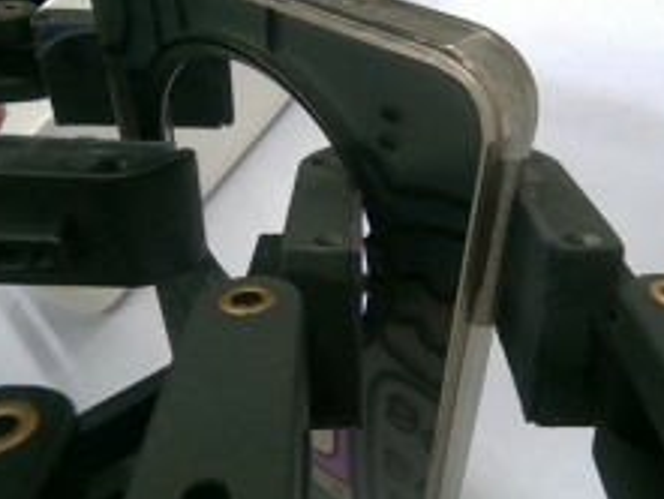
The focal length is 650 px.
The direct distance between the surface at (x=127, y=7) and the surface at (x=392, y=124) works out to 2in.
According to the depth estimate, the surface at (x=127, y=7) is 4in from the camera.
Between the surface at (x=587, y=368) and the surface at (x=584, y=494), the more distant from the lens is the surface at (x=584, y=494).
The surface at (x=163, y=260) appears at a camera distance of 4in.
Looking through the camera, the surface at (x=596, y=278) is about 3in away.
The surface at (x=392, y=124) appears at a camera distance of 3in.
